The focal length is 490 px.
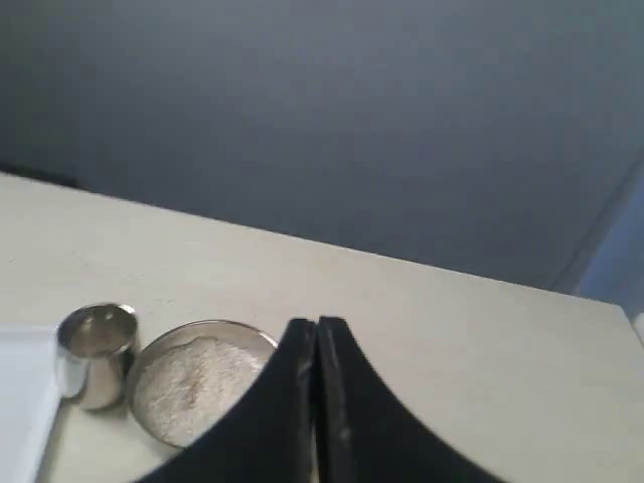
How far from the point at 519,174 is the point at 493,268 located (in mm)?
219

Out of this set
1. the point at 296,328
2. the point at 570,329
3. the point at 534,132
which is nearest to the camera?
the point at 296,328

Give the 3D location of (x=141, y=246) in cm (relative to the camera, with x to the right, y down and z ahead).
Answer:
(-24.4, 3.5, 68.0)

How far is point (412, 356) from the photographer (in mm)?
571

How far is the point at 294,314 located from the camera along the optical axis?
603mm

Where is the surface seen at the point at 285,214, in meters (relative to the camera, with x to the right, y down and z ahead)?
(-0.072, -0.012, 1.017)

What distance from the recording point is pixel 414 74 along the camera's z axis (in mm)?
841

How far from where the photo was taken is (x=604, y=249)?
3.247 ft

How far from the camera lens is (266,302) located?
616 millimetres

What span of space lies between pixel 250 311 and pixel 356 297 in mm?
141

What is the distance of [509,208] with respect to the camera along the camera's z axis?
95.8cm

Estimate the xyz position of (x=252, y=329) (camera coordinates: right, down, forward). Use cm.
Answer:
(-6.6, 10.6, 48.2)

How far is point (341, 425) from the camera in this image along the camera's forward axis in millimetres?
73

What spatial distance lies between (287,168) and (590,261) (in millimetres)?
637

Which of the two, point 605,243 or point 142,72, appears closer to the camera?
point 142,72

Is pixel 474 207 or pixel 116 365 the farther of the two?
pixel 474 207

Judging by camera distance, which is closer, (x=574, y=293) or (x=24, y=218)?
(x=24, y=218)

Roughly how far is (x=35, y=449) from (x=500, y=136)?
2.629 ft

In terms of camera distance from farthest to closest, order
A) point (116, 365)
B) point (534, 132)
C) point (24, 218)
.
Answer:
point (534, 132), point (24, 218), point (116, 365)

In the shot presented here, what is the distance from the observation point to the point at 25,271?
0.61 meters

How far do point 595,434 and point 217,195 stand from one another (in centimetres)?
75.3

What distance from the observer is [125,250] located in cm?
66.9

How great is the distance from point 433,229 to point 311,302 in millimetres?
453
